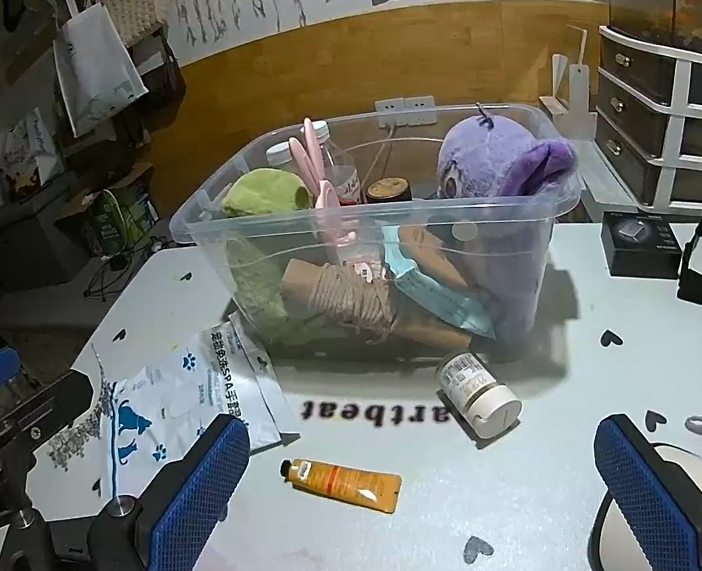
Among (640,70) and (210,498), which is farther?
(640,70)

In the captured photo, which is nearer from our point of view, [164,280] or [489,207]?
[489,207]

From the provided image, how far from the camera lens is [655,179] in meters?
0.51

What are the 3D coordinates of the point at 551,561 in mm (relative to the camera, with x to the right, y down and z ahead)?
(149, 222, 241)

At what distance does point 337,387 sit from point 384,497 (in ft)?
0.48

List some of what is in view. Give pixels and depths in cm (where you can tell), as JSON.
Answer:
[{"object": "clear plastic bin", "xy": [202, 230]}, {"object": "orange tube", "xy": [344, 482], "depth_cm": 33.8}, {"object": "purple plush", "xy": [487, 157], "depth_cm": 30.6}, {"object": "white cap", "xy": [632, 551]}, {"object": "paw-print pouch", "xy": [189, 395], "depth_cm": 46.4}, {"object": "small black box", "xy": [638, 243], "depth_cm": 43.1}]

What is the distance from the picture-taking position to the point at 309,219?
312 mm

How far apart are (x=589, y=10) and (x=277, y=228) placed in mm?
1028

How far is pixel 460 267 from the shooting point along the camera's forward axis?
1.098ft

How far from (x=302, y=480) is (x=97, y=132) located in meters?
1.45

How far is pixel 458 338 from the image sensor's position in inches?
15.90

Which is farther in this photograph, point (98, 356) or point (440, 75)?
point (440, 75)

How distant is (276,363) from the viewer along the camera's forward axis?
19.39 inches

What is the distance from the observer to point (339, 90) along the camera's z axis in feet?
3.58

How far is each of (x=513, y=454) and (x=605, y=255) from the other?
329 mm

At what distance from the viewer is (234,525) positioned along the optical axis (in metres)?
0.34

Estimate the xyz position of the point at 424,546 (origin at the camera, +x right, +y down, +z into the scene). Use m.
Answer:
(0.053, 0.216, 0.285)

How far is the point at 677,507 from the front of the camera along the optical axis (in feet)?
0.17
